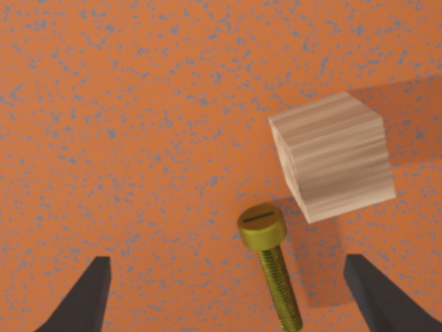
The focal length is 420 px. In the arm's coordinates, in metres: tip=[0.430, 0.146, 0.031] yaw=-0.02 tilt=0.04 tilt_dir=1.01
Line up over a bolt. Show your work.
Bolt: at (264, 237)
Spot straight below the gripper: (210, 175)
Offset right in the picture ≈ 0.023 m
Offset up in the picture ≈ -0.021 m
Picture right, in the arm's axes = (cos(yaw), sin(yaw)) = (cos(-0.02), sin(-0.02)) = (1.000, -0.020)
Picture up, in the arm's axes = (-sin(yaw), cos(yaw)) = (0.020, 1.000)
Move = offset right · picture right + offset up · picture up = 0.023 · (1.000, -0.020) + (-0.021) · (0.020, 1.000) = (0.023, -0.021) m
Target = tip + move = (0.430, 0.146) + (0.023, -0.021) = (0.453, 0.125) m
Distance to move = √(0.023² + (-0.021)²) = 0.031 m
Lined up before the move (within 0.02 m)? 0.031 ≥ 0.02, so no
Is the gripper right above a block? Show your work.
Block: at (334, 155)
Spot straight below the gripper: (210, 175)
Offset right in the picture ≈ 0.044 m
Offset up in the picture ≈ 0.026 m
Picture right, in the arm's axes = (cos(yaw), sin(yaw)) = (cos(-0.02), sin(-0.02)) = (1.000, -0.020)
Picture up, in the arm's axes = (-sin(yaw), cos(yaw)) = (0.020, 1.000)
Move = offset right · picture right + offset up · picture up = 0.044 · (1.000, -0.020) + 0.026 · (0.020, 1.000) = (0.045, 0.025) m
Target = tip + move = (0.430, 0.146) + (0.045, 0.025) = (0.475, 0.171) m
Distance to move = √(0.045² + 0.025²) = 0.051 m
Lined up (within 0.02 m)? 0.051 ≥ 0.02, so no
